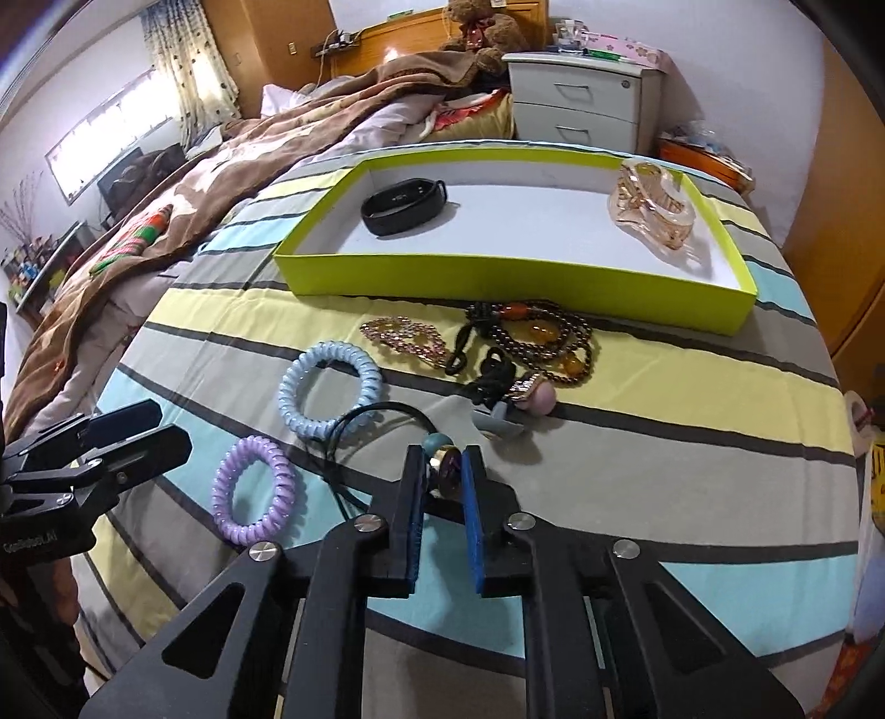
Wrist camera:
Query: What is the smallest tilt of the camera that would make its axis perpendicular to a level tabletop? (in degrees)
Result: Approximately 37 degrees.
